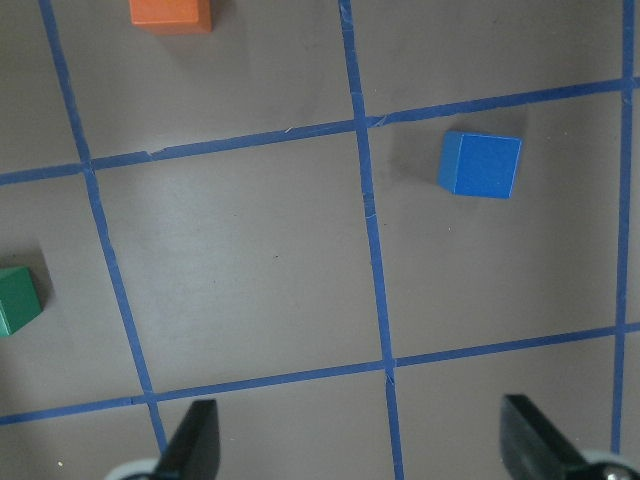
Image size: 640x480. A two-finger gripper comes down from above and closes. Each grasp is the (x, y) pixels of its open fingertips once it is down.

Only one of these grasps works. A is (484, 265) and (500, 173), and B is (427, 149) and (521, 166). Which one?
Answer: B

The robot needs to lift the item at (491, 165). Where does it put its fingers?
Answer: [[465, 211], [492, 112]]

